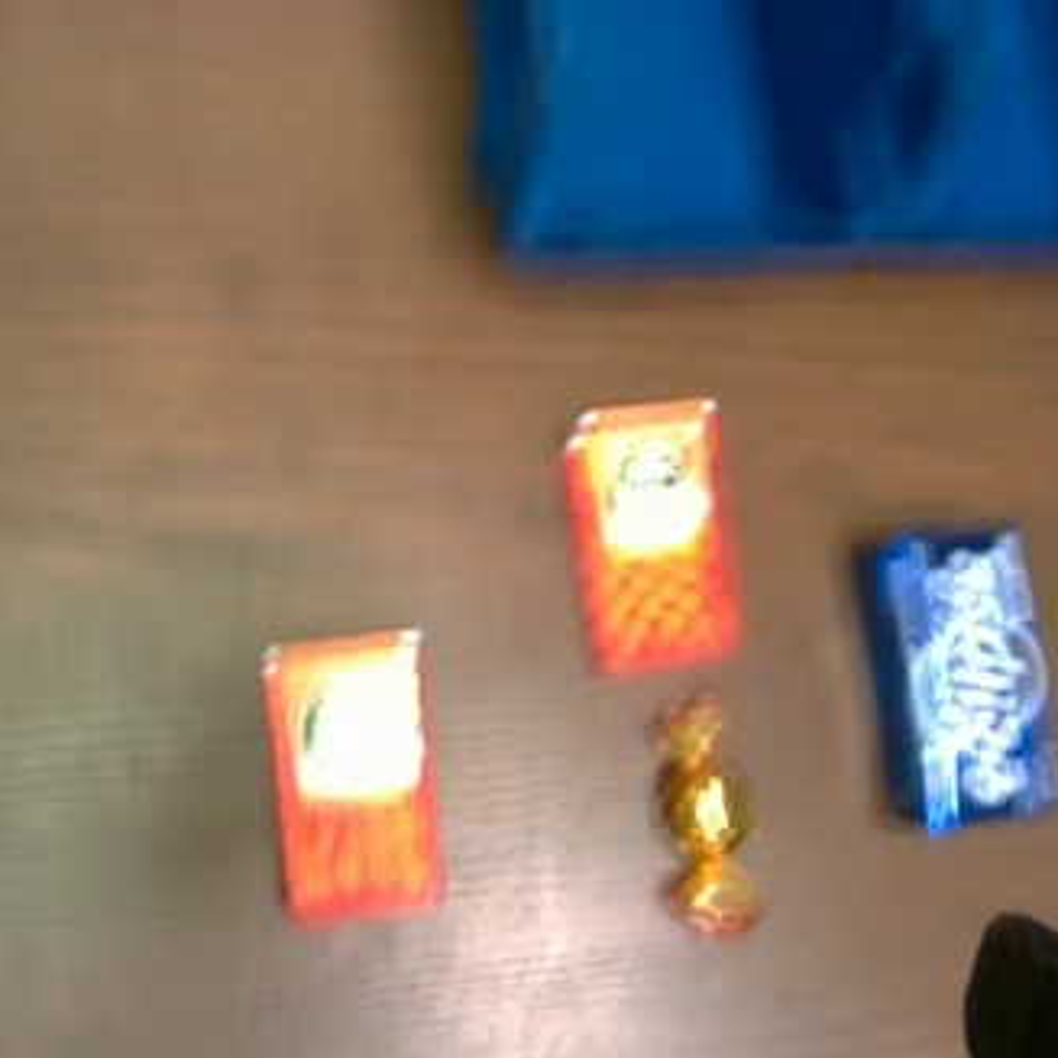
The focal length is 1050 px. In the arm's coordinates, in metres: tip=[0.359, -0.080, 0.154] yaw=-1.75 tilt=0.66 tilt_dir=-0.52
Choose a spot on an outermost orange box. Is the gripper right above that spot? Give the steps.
Outermost orange box: pixel (357, 771)
Spot straight below the gripper: (314, 829)
Offset right in the image ≈ 0.010 m
Offset up in the image ≈ 0.014 m
Image right, in the arm's axes = (cos(yaw), sin(yaw)) = (cos(-1.75), sin(-1.75)) = (-0.178, -0.984)
Image up, in the arm's axes = (-sin(yaw), cos(yaw)) = (0.984, -0.178)
Move = offset right × image right + offset up × image up = 0.010 × (-0.178, -0.984) + 0.014 × (0.984, -0.178) = (0.012, -0.012) m
New position = tip + move = (0.359, -0.080) + (0.012, -0.012) = (0.371, -0.092) m
Length of the move = √(0.012² + (-0.012)²) = 0.017 m
Lined up (within 0.02 m)? 0.017 < 0.02, so yes
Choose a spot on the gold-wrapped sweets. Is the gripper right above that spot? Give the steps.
Gold-wrapped sweets: pixel (713, 820)
Spot straight below the gripper: (314, 829)
Offset right in the image ≈ 0.101 m
Offset up in the image ≈ 0.003 m
Image right, in the arm's axes = (cos(yaw), sin(yaw)) = (cos(-1.75), sin(-1.75)) = (-0.178, -0.984)
Image up, in the arm's axes = (-sin(yaw), cos(yaw)) = (0.984, -0.178)
Move = offset right × image right + offset up × image up = 0.101 × (-0.178, -0.984) + 0.003 × (0.984, -0.178) = (-0.015, -0.100) m
New position = tip + move = (0.359, -0.080) + (-0.015, -0.100) = (0.344, -0.180) m
Length of the move = √((-0.015)² + (-0.100)²) = 0.101 m
Lined up (within 0.02 m)? 0.101 ≥ 0.02, so no
